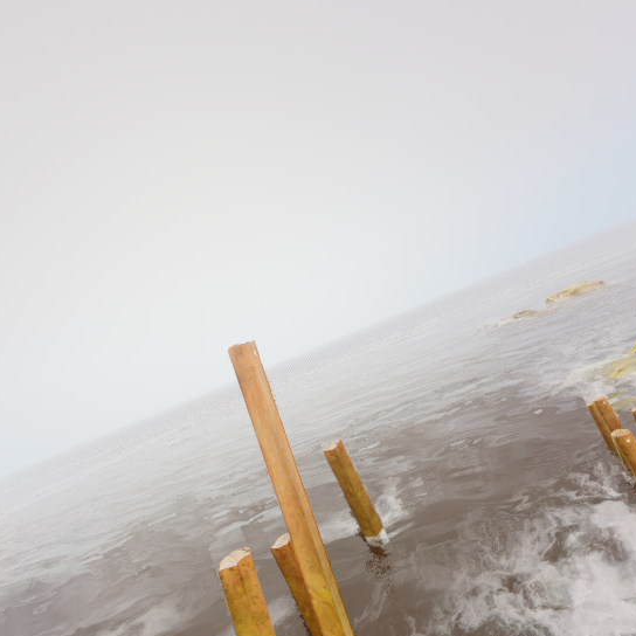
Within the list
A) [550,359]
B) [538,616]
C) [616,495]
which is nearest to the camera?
[538,616]

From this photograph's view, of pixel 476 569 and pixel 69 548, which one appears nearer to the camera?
pixel 476 569

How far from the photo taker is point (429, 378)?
28764 millimetres

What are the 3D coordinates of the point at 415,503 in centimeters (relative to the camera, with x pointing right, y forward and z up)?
(299, 1136, -573)

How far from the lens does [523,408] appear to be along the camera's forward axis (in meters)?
15.4

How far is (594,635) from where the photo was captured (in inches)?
219

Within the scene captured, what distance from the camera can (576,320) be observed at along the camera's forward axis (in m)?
27.9

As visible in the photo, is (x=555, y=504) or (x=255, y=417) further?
(x=555, y=504)

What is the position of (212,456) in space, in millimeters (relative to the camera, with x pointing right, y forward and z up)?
(-9466, 32963, -12524)

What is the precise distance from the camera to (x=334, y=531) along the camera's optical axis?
11598 mm

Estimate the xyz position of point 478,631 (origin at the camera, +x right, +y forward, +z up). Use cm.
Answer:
(277, 634, -544)

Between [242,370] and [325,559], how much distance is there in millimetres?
2776

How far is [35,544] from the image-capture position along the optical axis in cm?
2661

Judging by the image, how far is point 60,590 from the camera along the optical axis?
51.8 ft

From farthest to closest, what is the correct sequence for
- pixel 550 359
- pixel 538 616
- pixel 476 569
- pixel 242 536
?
pixel 550 359
pixel 242 536
pixel 476 569
pixel 538 616

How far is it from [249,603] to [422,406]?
1896cm

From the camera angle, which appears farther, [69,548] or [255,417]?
[69,548]

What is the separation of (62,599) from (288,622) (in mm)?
12493

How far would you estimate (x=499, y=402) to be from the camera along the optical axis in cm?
1718

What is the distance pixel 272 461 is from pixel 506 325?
34788 mm

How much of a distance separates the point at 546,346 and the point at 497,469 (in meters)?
15.7

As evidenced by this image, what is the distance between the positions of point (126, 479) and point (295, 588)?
41710mm

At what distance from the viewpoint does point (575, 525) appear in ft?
25.9
